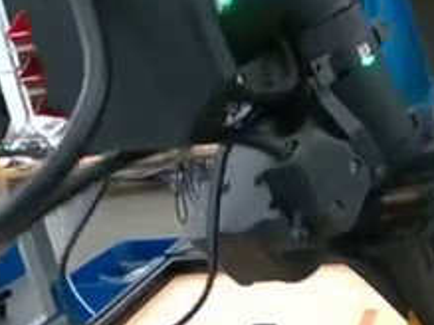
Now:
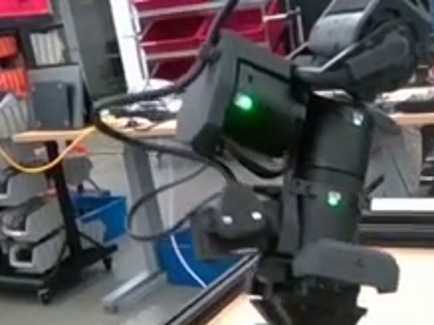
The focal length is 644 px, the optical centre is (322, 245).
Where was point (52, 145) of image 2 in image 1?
out of view
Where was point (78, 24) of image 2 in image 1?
out of view
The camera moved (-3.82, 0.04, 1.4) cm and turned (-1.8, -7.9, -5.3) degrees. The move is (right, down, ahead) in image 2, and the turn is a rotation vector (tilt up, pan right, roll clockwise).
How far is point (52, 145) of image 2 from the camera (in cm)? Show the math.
In image 1: out of view, so can't triangulate
Estimated depth ≈ 268.1 cm
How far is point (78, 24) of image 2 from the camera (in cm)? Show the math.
In image 1: out of view, so can't triangulate
Estimated depth ≈ 503.6 cm
